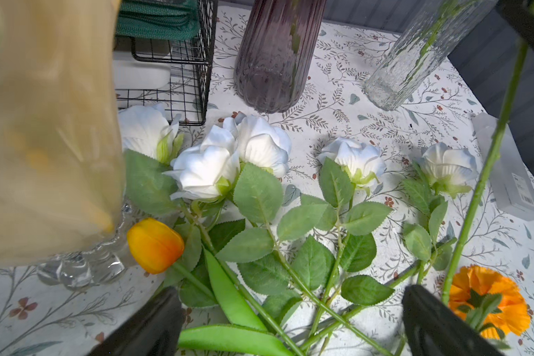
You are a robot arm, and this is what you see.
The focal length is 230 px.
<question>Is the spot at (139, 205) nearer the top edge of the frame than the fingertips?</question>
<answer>yes</answer>
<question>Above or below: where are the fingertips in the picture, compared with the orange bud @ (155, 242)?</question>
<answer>below</answer>
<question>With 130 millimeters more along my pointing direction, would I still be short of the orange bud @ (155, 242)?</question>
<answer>no</answer>
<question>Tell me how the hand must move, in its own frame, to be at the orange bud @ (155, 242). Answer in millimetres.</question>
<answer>left 109 millimeters, down 49 millimeters, forward 79 millimeters</answer>
